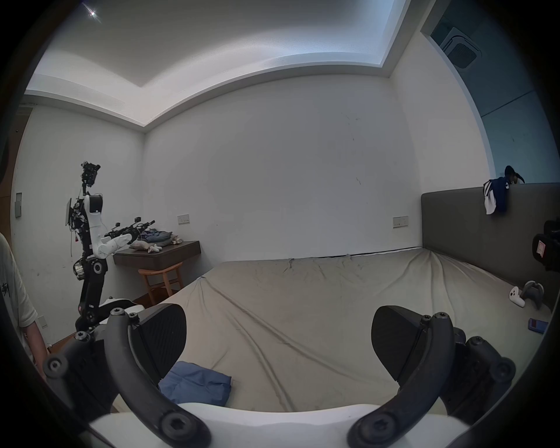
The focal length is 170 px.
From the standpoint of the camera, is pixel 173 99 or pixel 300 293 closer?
pixel 300 293

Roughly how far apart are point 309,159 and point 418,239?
51.64 inches

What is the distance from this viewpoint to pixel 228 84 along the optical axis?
128.8 centimetres

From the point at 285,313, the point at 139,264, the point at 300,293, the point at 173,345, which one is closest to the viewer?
the point at 173,345

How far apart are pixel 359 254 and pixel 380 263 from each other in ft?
1.03

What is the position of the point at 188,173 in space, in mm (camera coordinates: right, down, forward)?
(-993, -562, 1576)

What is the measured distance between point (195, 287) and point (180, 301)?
20.3 centimetres

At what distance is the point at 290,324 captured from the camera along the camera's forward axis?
59.0 centimetres

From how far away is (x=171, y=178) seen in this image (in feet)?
5.33

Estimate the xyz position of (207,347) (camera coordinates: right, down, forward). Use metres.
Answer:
(-0.264, 0.445, 0.457)

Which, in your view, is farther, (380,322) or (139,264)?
(139,264)

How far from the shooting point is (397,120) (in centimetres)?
116.7

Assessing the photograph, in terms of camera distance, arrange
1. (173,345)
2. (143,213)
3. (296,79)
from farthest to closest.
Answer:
(143,213) > (296,79) > (173,345)

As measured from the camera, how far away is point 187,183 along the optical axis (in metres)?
1.59

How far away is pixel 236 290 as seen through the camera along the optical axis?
0.94m

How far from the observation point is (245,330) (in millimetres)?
566

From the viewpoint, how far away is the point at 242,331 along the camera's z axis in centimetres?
56.2

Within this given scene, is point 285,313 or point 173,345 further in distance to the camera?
point 285,313

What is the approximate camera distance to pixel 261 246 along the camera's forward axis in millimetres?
1521

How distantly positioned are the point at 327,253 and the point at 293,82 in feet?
5.74

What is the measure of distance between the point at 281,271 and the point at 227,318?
1.966ft

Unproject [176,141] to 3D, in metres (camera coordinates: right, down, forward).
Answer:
(-1.241, -0.990, 1.573)

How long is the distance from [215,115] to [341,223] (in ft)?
5.59
